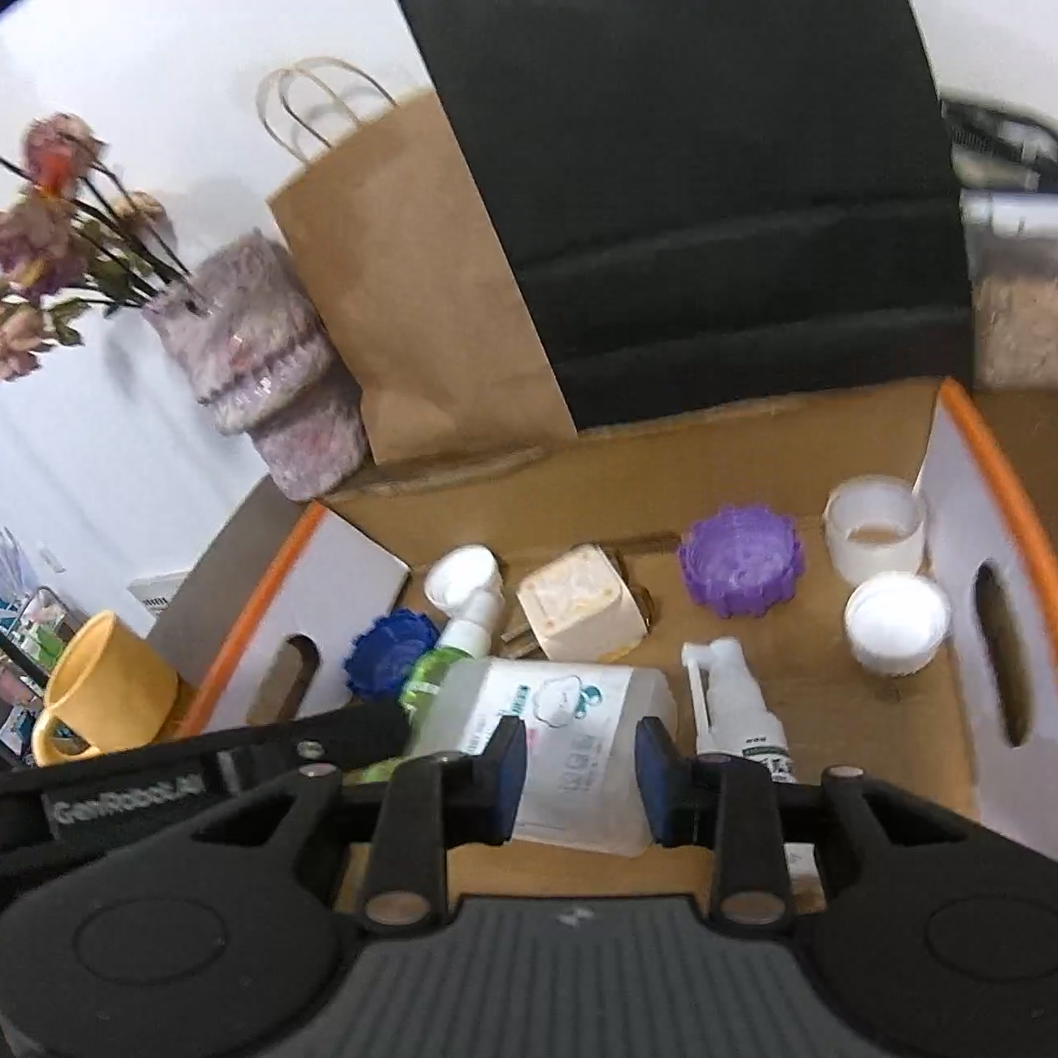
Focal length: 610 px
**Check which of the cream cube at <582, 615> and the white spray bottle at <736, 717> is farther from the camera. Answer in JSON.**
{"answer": "cream cube"}

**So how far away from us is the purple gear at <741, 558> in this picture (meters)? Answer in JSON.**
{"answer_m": 0.251}

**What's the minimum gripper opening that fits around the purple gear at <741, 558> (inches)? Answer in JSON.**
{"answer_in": 2.1}

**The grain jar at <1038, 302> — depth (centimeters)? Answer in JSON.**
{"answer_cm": 24.1}

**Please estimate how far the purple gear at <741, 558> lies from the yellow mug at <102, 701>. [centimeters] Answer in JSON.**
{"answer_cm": 42.2}

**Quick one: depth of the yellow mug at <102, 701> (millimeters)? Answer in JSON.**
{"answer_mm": 324}

